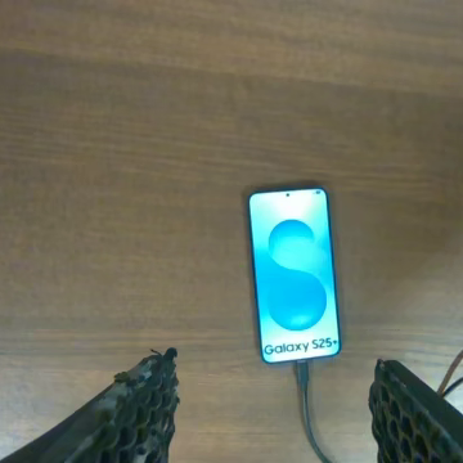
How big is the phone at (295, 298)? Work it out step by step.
True size ≈ 15.9 cm
Opposite edges: (286, 189), (301, 359)
Apparent size = √((301 - 286)² + (359 - 189)²) = 171 px
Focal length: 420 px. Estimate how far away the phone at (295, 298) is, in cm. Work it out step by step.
Depth = focal length × true size / apparent size = 420 × 15.9 / 171 = 39.1 cm
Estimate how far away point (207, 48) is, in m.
0.390
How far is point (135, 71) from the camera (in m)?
0.381
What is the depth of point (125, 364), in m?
0.372
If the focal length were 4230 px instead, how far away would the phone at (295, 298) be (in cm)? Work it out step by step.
Depth = focal length × true size / apparent size = 4230 × 15.9 / 171 = 393.3 cm
